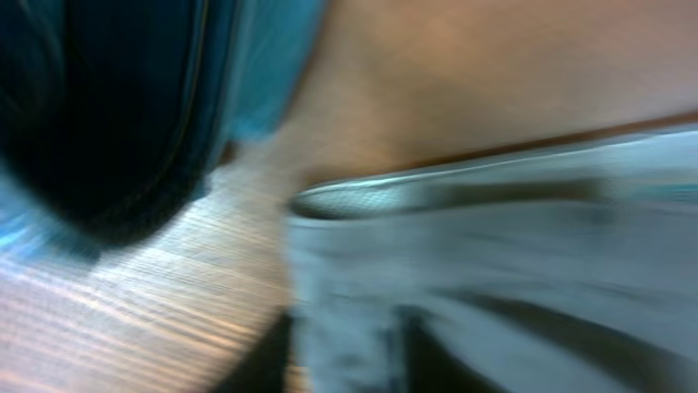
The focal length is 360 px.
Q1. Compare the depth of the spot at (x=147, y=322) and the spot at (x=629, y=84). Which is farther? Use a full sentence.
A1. In this photo, of the spot at (x=147, y=322) and the spot at (x=629, y=84), the more distant one is the spot at (x=147, y=322).

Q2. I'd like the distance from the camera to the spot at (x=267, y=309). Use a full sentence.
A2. The photo places the spot at (x=267, y=309) at a depth of 13.8 cm.

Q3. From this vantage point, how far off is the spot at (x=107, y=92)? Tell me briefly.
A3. The depth of the spot at (x=107, y=92) is 9.9 cm.

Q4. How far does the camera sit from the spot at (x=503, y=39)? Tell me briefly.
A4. The spot at (x=503, y=39) sits 9.3 cm from the camera.

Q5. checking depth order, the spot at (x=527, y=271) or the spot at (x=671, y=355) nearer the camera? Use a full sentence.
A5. From the camera's viewpoint, the closer of the spot at (x=527, y=271) and the spot at (x=671, y=355) is the spot at (x=527, y=271).

